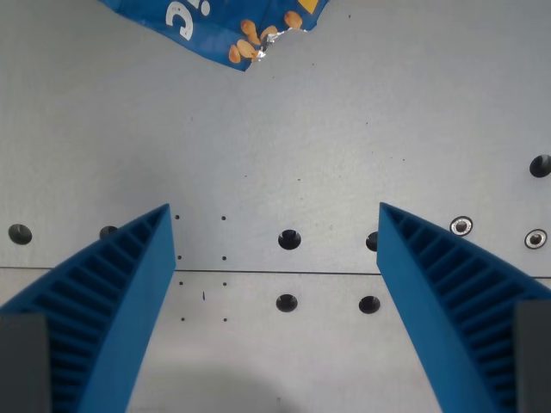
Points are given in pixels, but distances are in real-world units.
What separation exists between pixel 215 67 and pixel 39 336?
29.2cm

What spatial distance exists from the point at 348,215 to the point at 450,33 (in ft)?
0.482

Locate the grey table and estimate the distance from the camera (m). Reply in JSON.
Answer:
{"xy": [344, 129], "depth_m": 0.375}

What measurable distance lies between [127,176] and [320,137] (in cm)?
14.6

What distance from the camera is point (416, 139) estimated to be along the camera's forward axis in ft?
1.242

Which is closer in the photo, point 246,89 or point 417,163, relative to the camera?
point 246,89

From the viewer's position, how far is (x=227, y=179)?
1.283 feet

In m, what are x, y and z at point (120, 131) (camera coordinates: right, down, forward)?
(-0.113, -0.058, 0.375)

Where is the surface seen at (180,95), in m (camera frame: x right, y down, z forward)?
(-0.068, -0.082, 0.364)

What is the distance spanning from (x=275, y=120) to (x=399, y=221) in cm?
24.7

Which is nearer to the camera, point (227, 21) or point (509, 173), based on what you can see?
point (227, 21)

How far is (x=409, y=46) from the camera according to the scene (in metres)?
0.351

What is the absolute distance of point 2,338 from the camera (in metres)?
0.089

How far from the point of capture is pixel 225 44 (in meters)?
0.325

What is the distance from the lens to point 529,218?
407 mm

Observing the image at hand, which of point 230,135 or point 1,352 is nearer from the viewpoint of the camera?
point 1,352

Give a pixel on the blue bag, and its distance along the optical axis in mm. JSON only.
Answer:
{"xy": [225, 24], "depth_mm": 319}

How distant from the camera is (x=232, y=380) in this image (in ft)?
1.561

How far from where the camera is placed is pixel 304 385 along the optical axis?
479 mm
